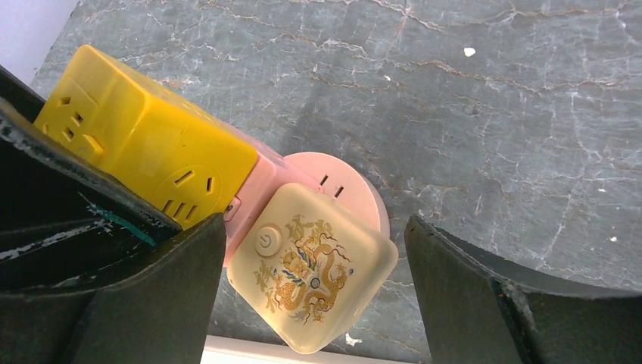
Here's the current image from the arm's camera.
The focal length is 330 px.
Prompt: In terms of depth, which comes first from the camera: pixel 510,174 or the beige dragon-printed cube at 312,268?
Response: beige dragon-printed cube at 312,268

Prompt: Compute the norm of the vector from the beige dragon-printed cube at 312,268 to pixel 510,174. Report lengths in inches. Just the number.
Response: 5.4

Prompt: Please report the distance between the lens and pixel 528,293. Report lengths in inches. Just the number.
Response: 2.5

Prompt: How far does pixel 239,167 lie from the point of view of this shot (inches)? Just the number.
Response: 5.6

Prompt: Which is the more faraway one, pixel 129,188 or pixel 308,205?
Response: pixel 308,205

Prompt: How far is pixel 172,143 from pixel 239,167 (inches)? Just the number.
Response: 1.3

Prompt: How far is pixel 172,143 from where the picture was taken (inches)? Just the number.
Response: 4.5

